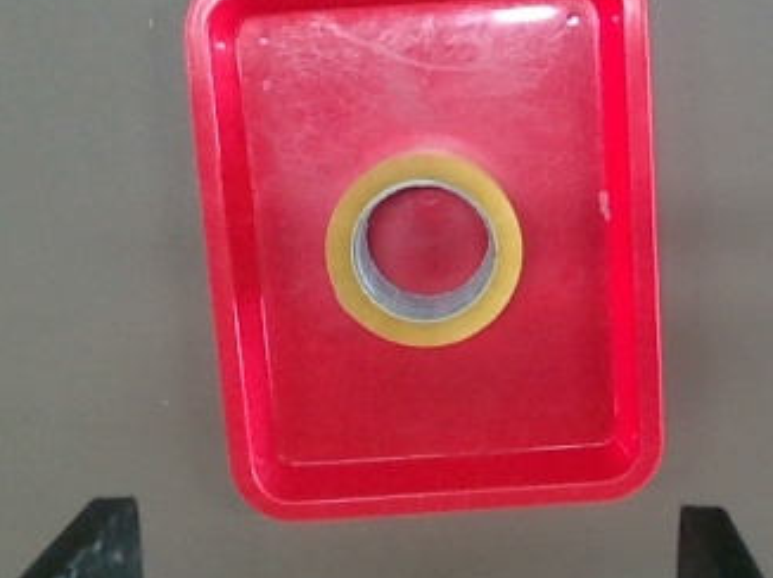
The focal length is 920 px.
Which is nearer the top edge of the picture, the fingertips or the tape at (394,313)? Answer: the tape at (394,313)
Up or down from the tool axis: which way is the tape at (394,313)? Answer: down
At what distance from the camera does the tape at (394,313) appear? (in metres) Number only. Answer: 0.539
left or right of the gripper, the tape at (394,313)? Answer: left
